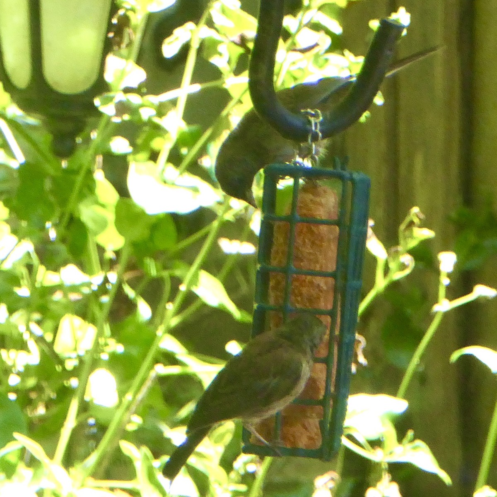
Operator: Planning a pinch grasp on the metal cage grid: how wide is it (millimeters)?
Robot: 59 mm.
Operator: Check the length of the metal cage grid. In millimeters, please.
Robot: 164 mm.
